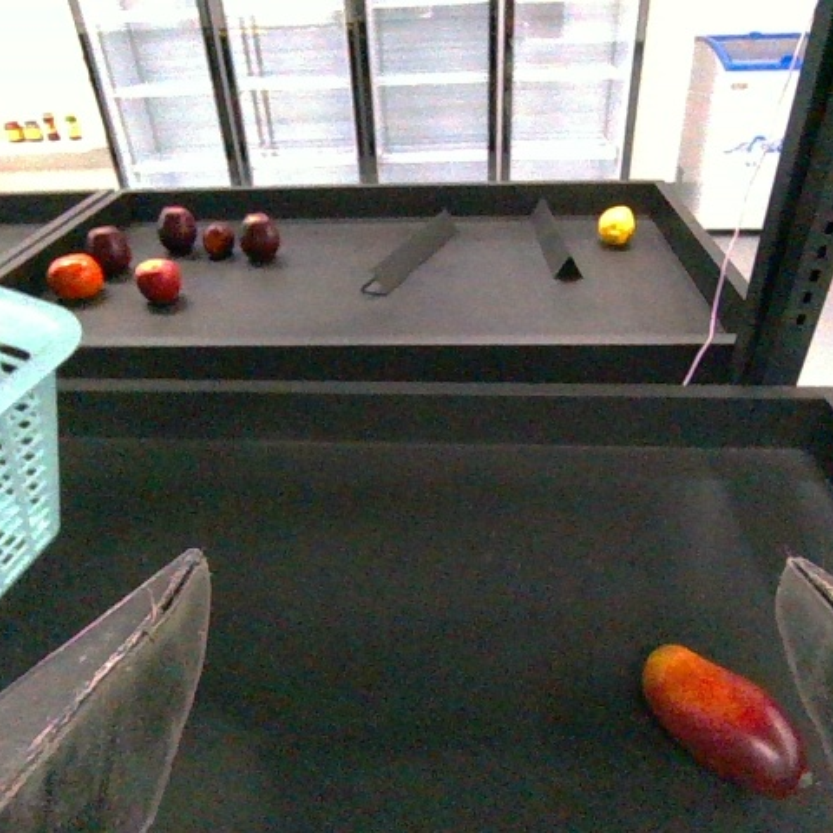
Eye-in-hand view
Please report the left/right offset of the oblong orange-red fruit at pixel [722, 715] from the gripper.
It comes to 0.187 m right.
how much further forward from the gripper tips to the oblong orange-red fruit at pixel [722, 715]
The oblong orange-red fruit at pixel [722, 715] is 0.231 m ahead.
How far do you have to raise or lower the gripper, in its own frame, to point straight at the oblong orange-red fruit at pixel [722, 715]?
The up/down move of the end effector in its own frame that lines it up with the oblong orange-red fruit at pixel [722, 715] is 0.336 m down.
